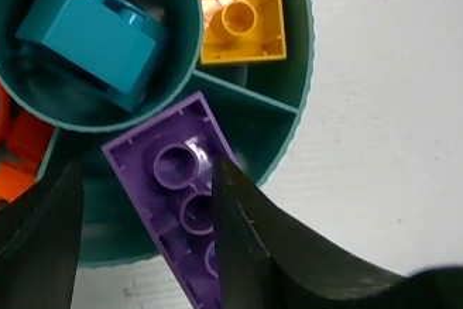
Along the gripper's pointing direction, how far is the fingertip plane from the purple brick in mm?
12 mm.
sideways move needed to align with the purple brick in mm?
Right by 4 mm.
